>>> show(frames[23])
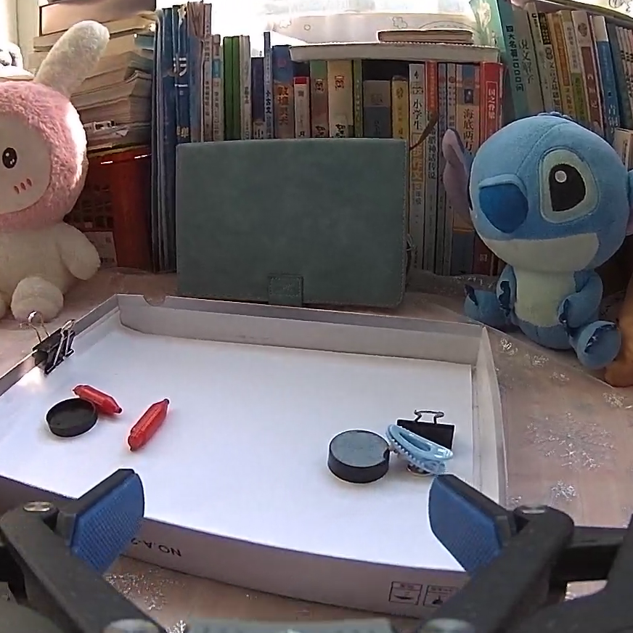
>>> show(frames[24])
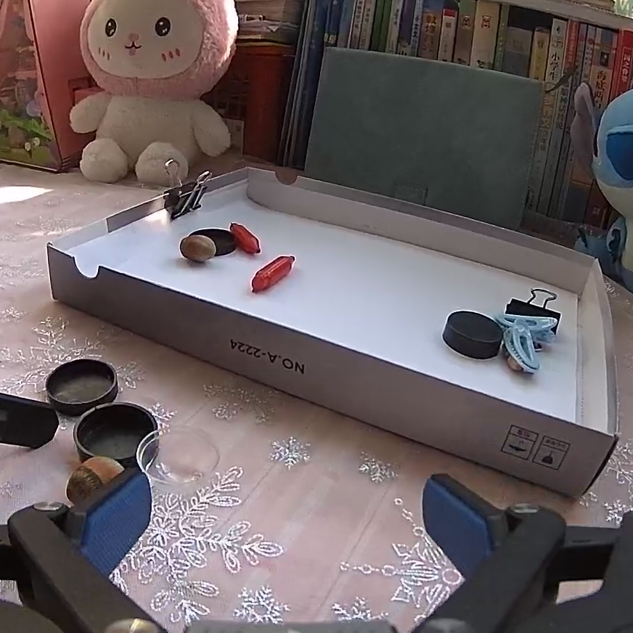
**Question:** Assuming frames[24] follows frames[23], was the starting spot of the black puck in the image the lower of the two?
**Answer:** yes

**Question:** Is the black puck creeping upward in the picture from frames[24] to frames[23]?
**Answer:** no

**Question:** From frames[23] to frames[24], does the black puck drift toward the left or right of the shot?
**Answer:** right

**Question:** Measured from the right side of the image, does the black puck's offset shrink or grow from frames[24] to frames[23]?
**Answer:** grow

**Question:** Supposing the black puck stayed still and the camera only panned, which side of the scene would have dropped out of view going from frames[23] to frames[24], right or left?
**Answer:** right

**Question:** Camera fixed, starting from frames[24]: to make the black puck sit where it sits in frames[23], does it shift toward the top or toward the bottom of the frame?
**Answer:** toward the bottom

